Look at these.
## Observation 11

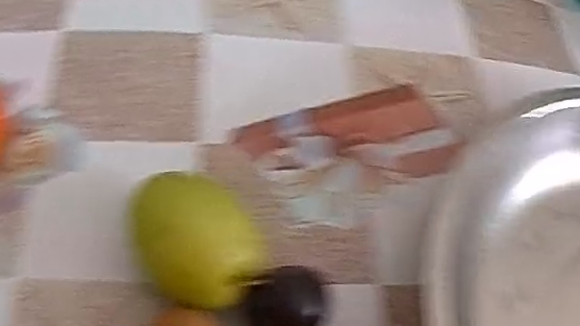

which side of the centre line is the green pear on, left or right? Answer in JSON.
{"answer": "left"}
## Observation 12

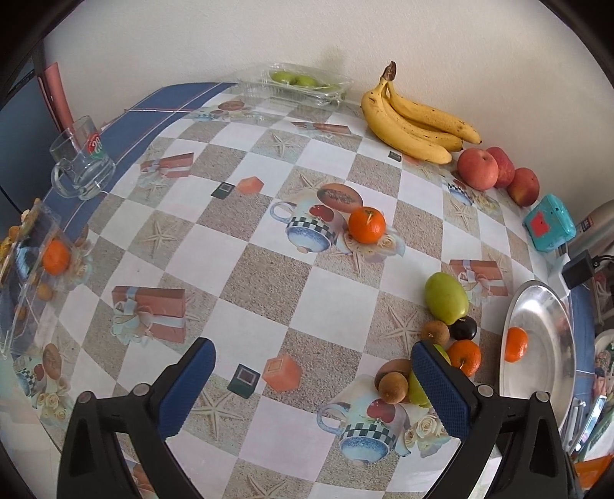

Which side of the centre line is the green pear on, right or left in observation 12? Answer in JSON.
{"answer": "right"}
